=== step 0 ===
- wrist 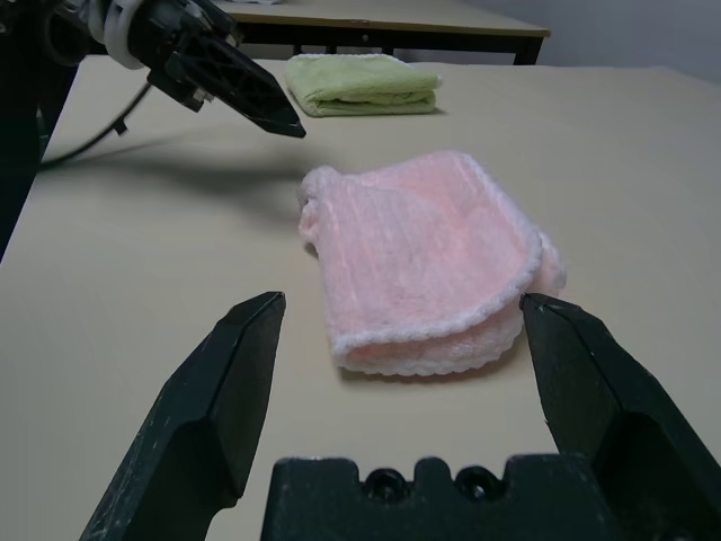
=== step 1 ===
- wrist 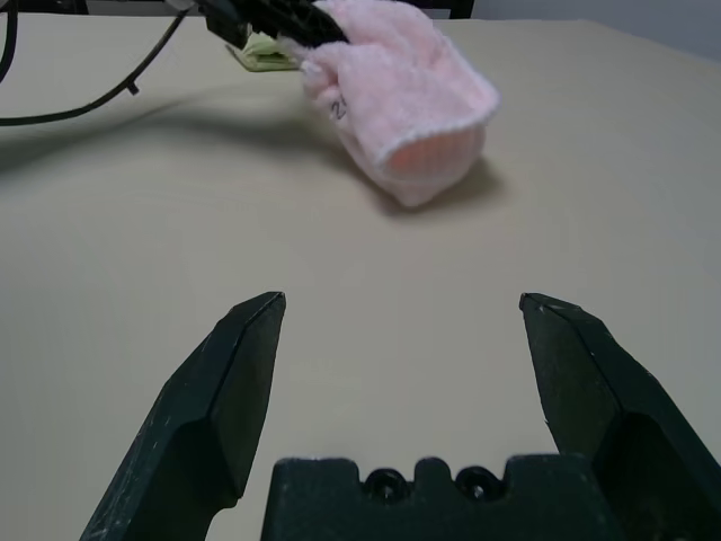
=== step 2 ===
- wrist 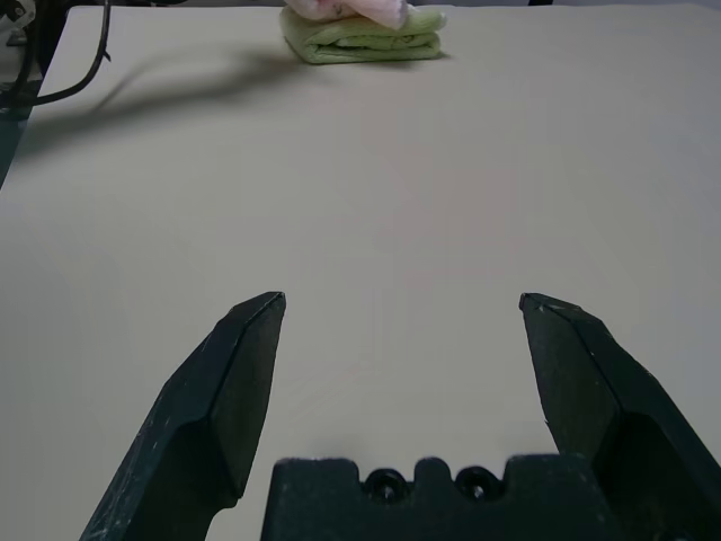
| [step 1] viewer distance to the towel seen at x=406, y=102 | 11.3 in. |
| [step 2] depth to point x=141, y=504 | 2.5 in. |
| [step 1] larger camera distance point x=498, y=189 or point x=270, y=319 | Point x=498, y=189. |
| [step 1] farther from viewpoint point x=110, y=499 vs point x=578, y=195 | Point x=578, y=195. |
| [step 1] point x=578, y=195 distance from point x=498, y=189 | 2.8 in. |
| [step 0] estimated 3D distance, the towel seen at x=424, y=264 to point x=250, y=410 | 6.5 in. |
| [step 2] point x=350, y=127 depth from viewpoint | 14.2 in. |
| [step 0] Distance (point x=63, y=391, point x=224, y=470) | 5.8 in. |
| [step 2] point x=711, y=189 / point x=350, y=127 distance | 11.1 in. |
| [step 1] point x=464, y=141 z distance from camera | 11.5 in. |
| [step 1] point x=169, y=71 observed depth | 18.8 in. |
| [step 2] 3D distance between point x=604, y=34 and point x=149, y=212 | 29.5 in. |
